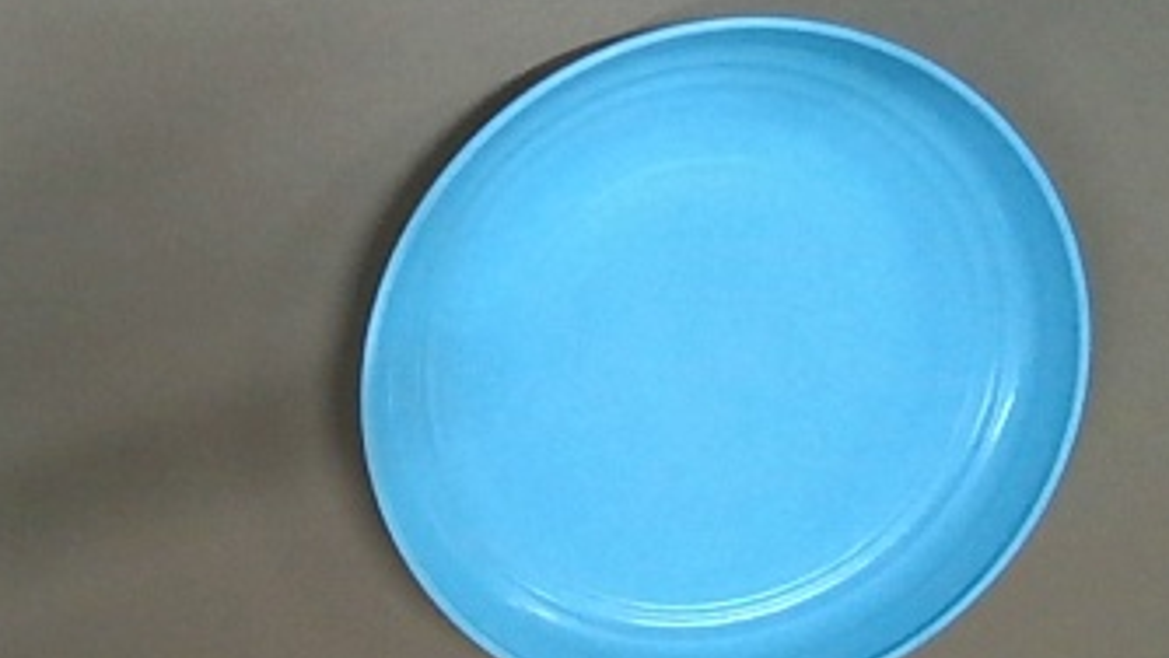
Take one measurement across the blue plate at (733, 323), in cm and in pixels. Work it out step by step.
Real span ~ 19.6 cm
Edge pixels: (365, 365), (1086, 365)
Apparent span = 1086 - 365 = 721 px
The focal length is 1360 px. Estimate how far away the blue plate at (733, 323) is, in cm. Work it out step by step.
Distance from the camera = focal length * real span / apparent span = 1360 * 19.6 / 721 = 37.0 cm
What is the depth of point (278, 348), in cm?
37.6
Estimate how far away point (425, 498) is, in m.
0.374
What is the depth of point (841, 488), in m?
0.392
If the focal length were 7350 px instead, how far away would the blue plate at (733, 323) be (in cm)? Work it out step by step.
Distance from the camera = focal length * real span / apparent span = 7350 * 19.6 / 721 = 199.8 cm
